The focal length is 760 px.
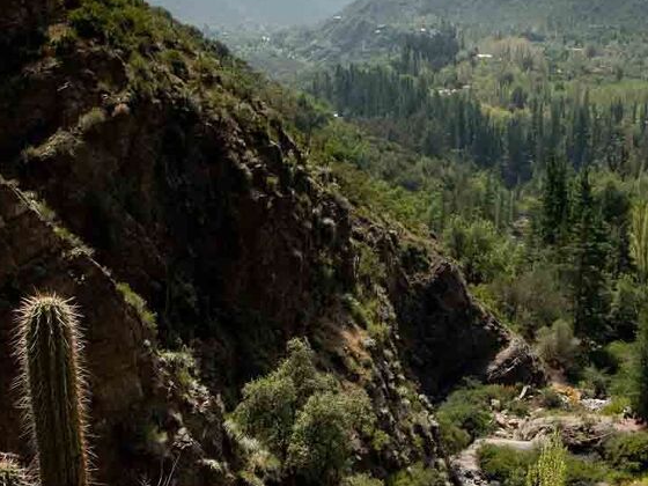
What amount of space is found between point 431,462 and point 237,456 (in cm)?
1408

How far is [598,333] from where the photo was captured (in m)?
59.3

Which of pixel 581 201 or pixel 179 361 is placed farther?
pixel 581 201

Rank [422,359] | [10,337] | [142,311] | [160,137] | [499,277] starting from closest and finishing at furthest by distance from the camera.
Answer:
[10,337], [142,311], [160,137], [422,359], [499,277]

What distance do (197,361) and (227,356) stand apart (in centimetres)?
161

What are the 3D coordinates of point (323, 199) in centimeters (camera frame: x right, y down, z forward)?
(2, -211, 3666)

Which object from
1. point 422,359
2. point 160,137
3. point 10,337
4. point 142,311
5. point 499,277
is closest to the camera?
point 10,337

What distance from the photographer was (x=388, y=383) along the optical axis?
113ft

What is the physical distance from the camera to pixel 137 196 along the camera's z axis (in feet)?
84.3

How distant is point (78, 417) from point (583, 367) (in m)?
49.4

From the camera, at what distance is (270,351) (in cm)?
2841

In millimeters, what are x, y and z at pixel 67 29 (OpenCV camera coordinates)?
(-7995, -6758, 24556)

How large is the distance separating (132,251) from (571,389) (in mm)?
36354

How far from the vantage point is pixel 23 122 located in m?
22.8

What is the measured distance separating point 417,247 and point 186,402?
30.9 meters

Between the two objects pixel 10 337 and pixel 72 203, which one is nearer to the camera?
pixel 10 337

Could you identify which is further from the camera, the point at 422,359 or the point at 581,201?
the point at 581,201

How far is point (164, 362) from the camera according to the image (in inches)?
844

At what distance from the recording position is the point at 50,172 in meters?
22.7

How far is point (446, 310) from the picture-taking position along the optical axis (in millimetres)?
49061

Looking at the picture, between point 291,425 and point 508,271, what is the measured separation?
4754 cm

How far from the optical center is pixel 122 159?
25.1m

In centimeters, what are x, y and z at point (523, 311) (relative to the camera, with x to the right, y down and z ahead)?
(1609, 556, 6044)
